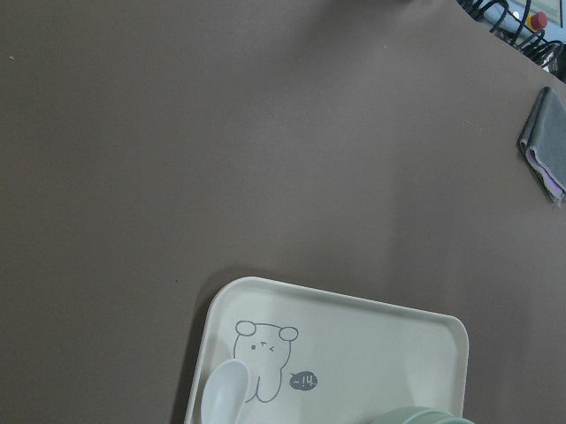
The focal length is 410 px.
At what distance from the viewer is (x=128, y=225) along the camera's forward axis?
0.974 ft

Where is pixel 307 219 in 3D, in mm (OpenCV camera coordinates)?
(22, 5, 374)

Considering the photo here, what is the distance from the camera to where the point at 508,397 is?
502mm

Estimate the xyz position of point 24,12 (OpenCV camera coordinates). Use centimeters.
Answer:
(-17.4, -13.5, 27.4)

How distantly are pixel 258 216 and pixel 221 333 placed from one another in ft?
0.326

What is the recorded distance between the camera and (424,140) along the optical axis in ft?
1.510

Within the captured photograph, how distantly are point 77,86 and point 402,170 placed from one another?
0.314 m

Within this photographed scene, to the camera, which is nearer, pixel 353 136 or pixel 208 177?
pixel 208 177

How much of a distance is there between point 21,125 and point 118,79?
0.240ft

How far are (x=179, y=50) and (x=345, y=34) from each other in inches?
6.95

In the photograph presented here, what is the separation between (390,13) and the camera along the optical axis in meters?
0.448

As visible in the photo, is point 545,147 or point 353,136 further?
point 545,147

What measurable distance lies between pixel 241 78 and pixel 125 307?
8.16 inches

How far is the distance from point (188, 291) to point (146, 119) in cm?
13.4

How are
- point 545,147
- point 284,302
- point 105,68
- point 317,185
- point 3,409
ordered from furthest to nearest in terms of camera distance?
point 545,147
point 317,185
point 284,302
point 105,68
point 3,409

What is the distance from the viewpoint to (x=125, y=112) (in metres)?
0.302

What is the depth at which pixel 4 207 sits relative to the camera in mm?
261

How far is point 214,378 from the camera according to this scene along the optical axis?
0.983 feet

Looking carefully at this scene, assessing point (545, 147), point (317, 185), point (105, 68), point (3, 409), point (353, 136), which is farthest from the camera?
point (545, 147)

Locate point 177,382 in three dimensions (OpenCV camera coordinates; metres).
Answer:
(-0.079, 0.125, 0.305)

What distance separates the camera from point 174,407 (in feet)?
0.993

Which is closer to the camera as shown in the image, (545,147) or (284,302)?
(284,302)

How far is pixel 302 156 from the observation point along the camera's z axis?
14.82 inches
